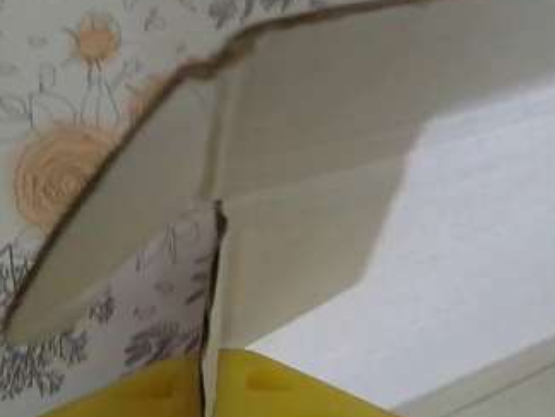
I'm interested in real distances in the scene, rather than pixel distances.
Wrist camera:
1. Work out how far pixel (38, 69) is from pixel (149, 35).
4.3 centimetres.
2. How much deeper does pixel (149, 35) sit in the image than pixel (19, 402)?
4.1 centimetres.
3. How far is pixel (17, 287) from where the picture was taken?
20.8 centimetres.
